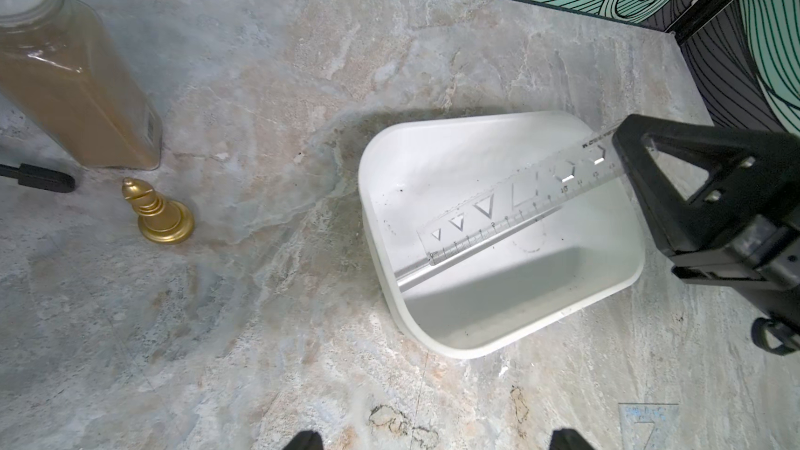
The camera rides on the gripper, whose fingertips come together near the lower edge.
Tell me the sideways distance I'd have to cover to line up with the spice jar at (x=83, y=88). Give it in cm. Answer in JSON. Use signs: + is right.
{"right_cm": -17.3}
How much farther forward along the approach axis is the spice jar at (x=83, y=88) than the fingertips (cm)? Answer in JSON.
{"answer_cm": 11.2}
